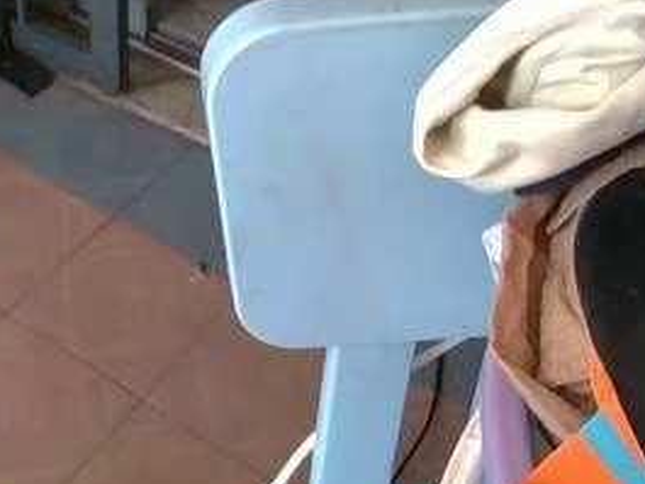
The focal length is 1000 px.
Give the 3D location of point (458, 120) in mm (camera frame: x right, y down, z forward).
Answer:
(49, -45, 368)

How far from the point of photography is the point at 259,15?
1.379 ft

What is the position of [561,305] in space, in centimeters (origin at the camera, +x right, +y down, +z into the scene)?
(7.4, 1.9, 32.5)

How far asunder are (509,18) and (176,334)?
0.789 metres

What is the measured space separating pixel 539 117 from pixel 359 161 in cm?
11.7

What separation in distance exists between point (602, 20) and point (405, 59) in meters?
0.105

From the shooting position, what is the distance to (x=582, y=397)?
308 mm

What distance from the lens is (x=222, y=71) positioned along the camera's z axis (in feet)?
1.366

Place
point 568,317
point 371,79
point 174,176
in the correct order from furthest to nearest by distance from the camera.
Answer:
point 174,176, point 371,79, point 568,317

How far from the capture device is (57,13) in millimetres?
1350

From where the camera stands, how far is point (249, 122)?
0.431 m

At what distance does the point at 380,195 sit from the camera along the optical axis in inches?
18.14

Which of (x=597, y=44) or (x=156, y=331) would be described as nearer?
(x=597, y=44)

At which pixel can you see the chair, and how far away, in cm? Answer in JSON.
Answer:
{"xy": [344, 169], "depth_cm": 44.9}

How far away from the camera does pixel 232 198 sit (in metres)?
0.454

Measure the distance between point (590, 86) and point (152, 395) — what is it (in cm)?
79.8

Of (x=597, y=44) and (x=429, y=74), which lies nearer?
(x=597, y=44)

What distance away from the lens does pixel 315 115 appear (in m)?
0.432
